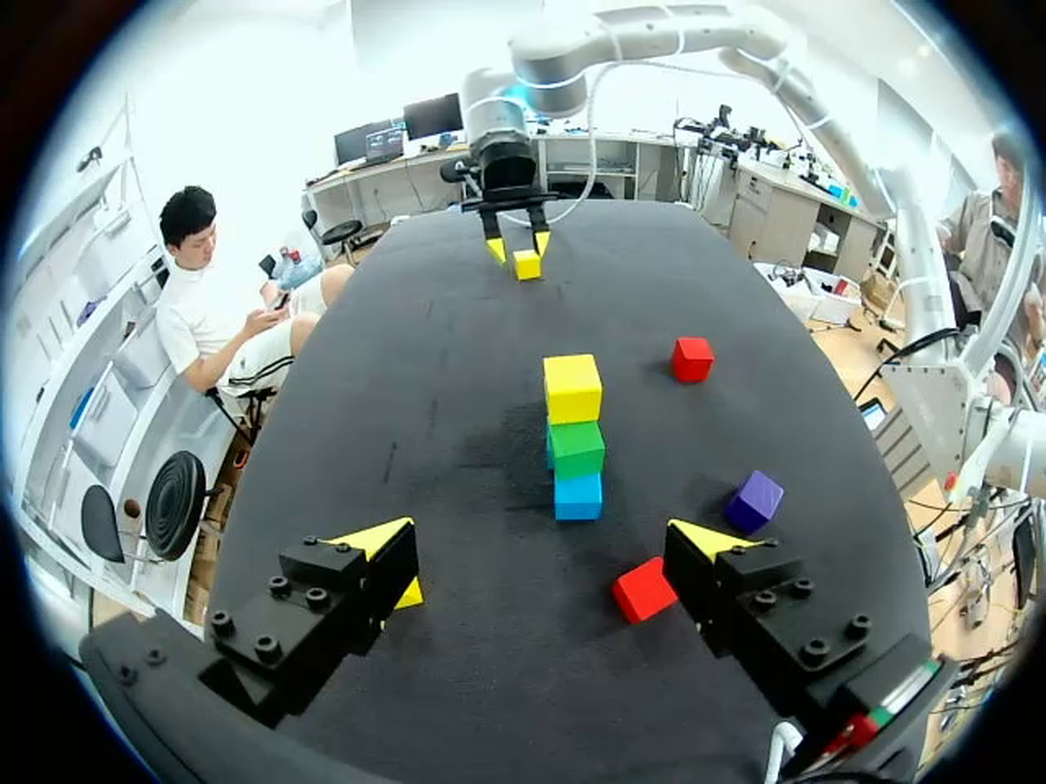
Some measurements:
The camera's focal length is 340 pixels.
1. Camera-to-green cube near (579, 448) range?
a: 7.1 cm
b: 33.8 cm
c: 20.0 cm
d: 11.9 cm
c
2. Estimate the blue cube near (579, 497)'s real width, not how big it looks in the image.
a: 1.8 cm
b: 3.0 cm
b
3. Jaw opening for the green cube near (579, 448)?
a: 3.0 cm
b: 6.6 cm
c: 14.3 cm
a
4. Find the real distance, not the image one, between the blue cube near (579, 497) and the yellow cube near (572, 383).
a: 1.9 cm
b: 14.2 cm
c: 3.8 cm
d: 7.3 cm
d
